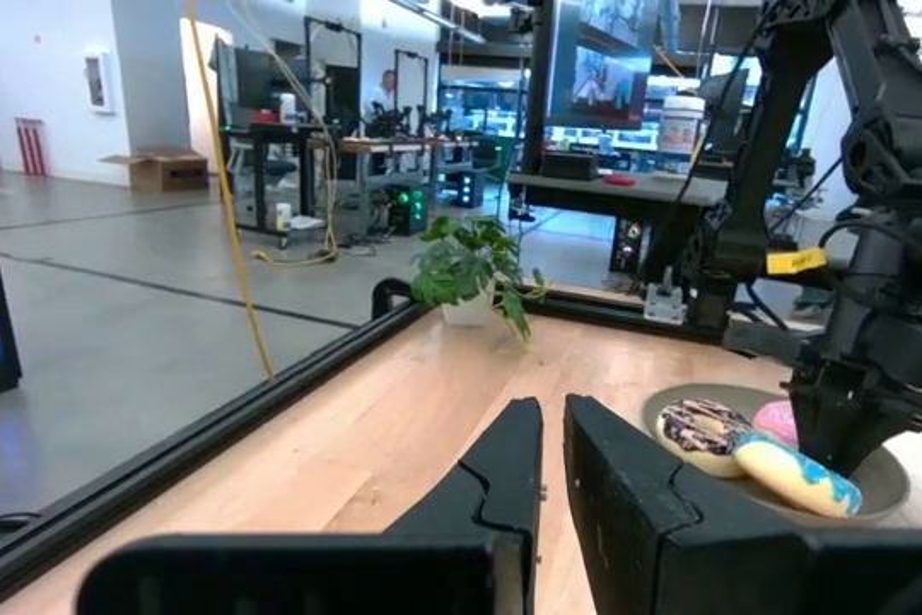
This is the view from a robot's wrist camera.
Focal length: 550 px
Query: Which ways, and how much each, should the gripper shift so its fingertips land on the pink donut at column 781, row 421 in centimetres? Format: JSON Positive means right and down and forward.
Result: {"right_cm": 21.3, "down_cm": 17.2, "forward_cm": 28.1}
